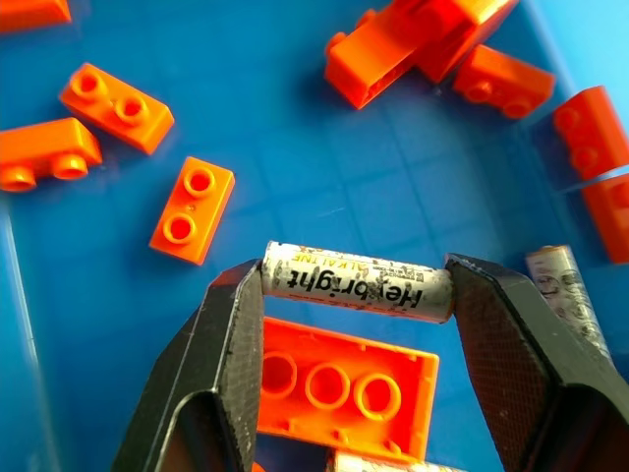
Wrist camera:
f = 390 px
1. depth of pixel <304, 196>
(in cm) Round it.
13 centimetres.
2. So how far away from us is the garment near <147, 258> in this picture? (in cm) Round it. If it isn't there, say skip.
skip
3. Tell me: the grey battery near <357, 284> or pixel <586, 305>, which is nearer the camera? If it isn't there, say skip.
The grey battery near <357, 284>.
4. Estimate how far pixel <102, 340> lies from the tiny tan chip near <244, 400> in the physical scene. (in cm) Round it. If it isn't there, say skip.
skip
